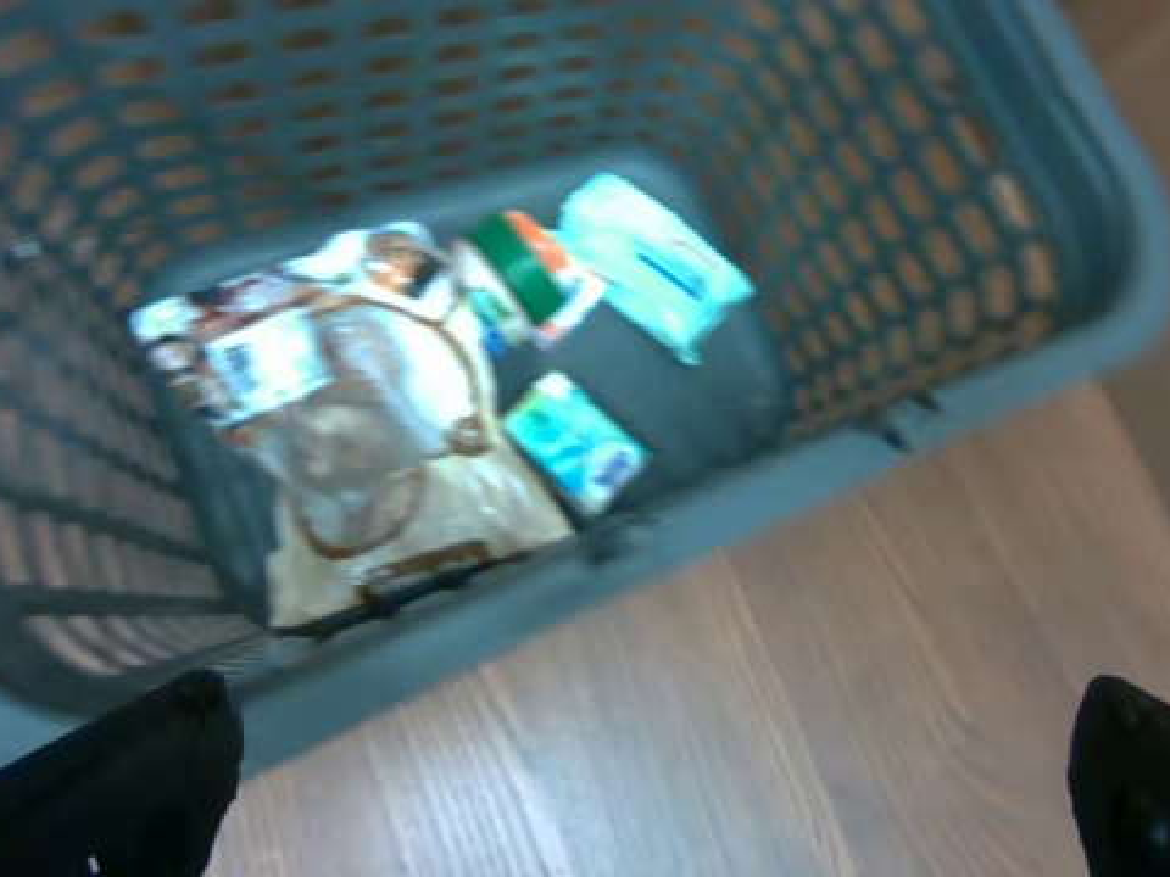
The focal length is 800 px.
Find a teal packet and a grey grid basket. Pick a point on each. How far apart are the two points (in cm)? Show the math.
Teal packet: pixel (630, 239), depth ≈ 50.5 cm
Grey grid basket: pixel (123, 147), depth ≈ 35.6 cm
Gap in the image plane ≈ 22.9 cm
Depth gap = 50.5 − 35.6 = 14.9 cm
Distance = √(gap in the image plane² + depth gap²) = √(22.9² + 14.9²) = 27.3 cm
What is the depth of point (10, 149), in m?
0.31
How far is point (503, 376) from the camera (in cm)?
47.7
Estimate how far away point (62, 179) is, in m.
0.34
